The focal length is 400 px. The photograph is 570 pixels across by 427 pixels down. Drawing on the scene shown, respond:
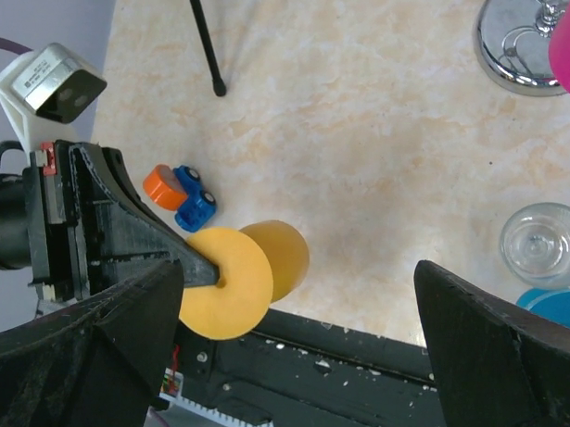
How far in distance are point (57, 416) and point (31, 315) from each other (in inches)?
32.09

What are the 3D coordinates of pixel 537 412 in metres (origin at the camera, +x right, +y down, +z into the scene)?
(0.046, 0.036, 0.069)

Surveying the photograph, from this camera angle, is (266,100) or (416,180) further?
(266,100)

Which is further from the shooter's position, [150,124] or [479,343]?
[150,124]

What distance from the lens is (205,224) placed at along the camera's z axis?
59.9cm

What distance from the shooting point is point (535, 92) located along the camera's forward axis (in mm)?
406

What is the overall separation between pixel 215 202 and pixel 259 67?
0.207 meters

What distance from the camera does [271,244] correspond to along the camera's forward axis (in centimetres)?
29.3

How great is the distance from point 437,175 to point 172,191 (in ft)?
1.123

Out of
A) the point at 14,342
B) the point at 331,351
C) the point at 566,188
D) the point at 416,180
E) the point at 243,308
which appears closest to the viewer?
the point at 14,342

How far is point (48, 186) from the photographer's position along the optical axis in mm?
244

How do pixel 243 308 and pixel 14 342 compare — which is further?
pixel 243 308

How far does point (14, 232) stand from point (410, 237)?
373mm

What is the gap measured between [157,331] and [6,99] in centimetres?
20.0

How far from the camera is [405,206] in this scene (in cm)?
46.4

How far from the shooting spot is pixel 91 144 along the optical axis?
25.9 cm

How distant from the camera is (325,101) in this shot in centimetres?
52.7

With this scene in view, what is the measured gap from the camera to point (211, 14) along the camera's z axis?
0.637 m

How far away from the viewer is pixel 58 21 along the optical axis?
730mm

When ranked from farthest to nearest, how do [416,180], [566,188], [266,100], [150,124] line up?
[150,124], [266,100], [416,180], [566,188]

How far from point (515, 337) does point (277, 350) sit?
47.3 centimetres

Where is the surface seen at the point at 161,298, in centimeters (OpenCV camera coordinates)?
(-3.9, 2.7, 12.9)

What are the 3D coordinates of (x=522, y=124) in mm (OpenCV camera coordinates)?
(254, -95, 413)
